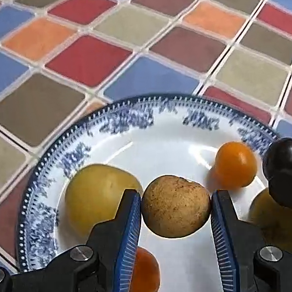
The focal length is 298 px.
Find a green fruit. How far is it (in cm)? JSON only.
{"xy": [281, 229], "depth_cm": 16.2}
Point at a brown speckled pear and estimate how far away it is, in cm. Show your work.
Location: (175, 205)
Edges: (176, 176), (176, 238)
Size in pixels = 238 - 176 = 62 px
Real size: about 2.5 cm
Distance from the camera = focal length * real size / size in pixels = 298 * 2.5 / 62 = 12.0 cm
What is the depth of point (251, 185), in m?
0.22
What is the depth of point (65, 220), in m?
0.18
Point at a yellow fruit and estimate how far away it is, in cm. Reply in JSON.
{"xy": [95, 196], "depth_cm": 15.3}
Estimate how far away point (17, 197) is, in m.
0.19
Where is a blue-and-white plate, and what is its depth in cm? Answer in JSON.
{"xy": [102, 142], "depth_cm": 21.7}
